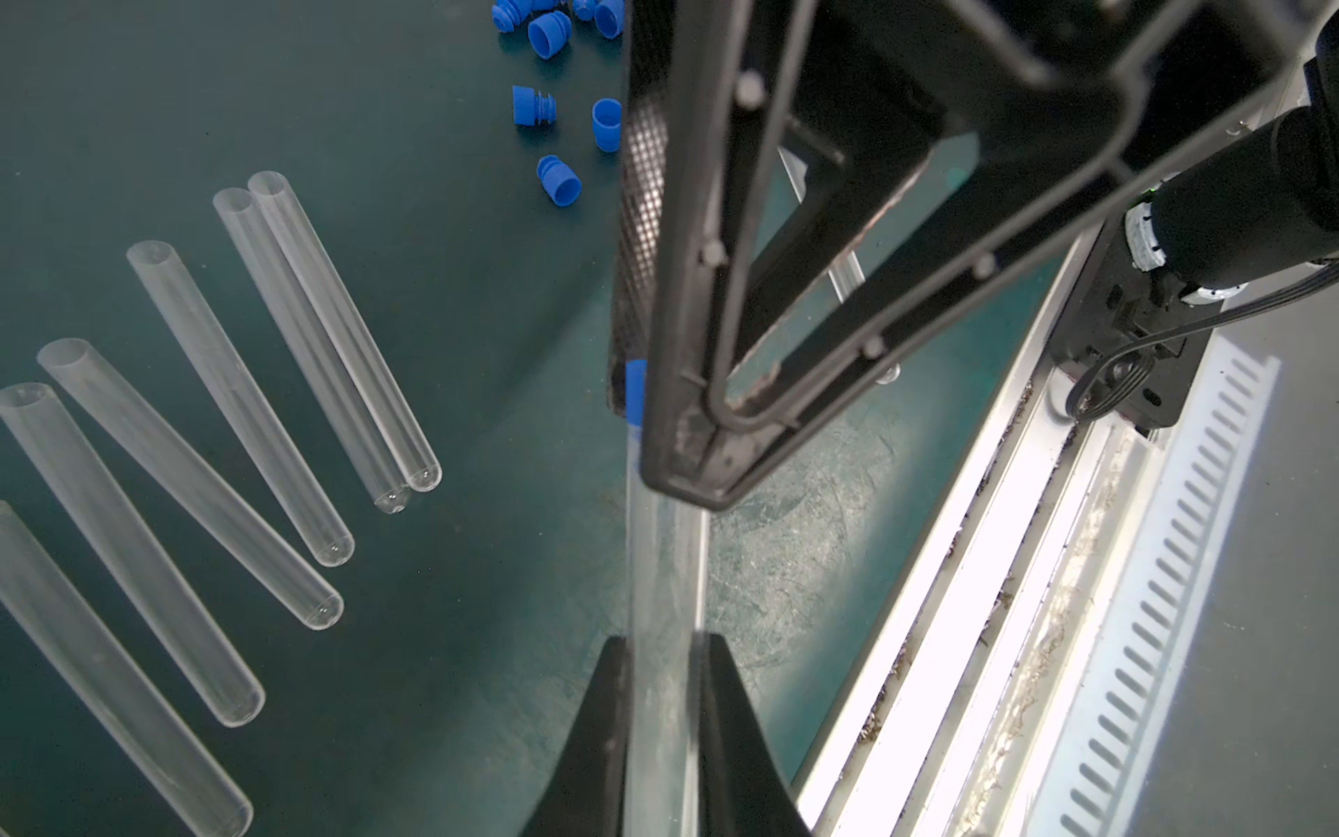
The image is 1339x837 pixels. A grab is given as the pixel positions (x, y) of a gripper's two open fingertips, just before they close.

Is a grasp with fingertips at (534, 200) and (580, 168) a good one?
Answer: Yes

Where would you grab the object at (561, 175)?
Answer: [[526, 206], [587, 163]]

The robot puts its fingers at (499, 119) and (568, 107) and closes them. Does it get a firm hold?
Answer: Yes

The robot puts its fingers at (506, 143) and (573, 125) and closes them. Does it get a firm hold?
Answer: No

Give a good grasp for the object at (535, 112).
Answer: [[534, 147], [537, 87]]

